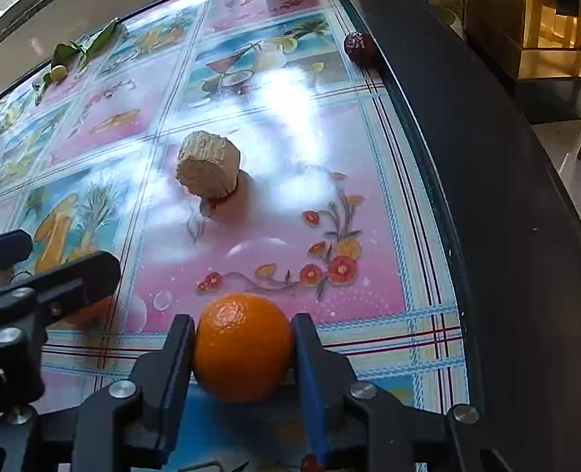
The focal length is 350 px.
**Question:** closest to cam between point x=230, y=444 and point x=172, y=271?
**Answer:** point x=230, y=444

**Question:** Depth reading at point x=367, y=152 (m)?
**Answer:** 0.168

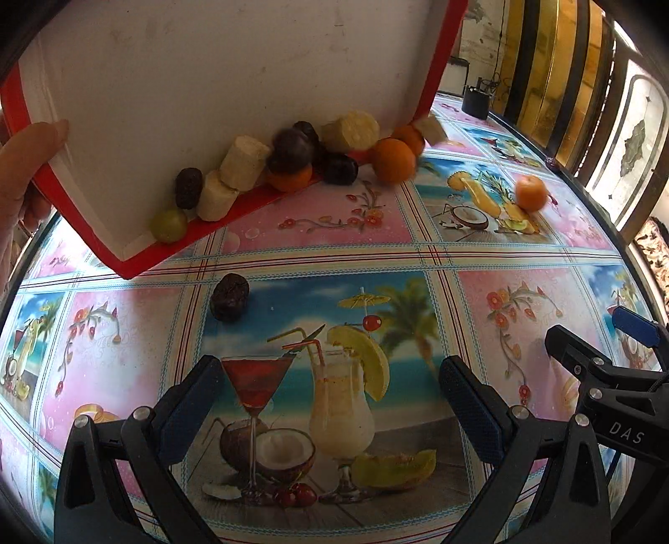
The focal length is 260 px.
**Question:** Depth reading at point x=497, y=329 (m)?
**Answer:** 0.121

